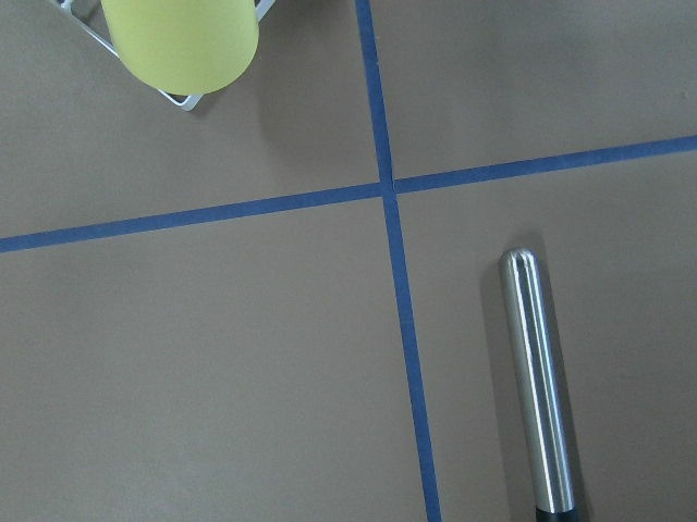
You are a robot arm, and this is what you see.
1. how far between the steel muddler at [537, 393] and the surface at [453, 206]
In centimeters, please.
About 13.6 centimeters, straight-line.
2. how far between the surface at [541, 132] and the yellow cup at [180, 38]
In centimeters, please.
About 23.6 centimeters, straight-line.
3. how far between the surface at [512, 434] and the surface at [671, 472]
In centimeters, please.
About 11.4 centimeters, straight-line.
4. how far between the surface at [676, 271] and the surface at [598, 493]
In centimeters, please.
About 16.3 centimeters, straight-line.
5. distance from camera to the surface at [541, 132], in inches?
13.5 inches.
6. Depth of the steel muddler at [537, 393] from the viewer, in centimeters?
Approximately 33.3 centimeters.
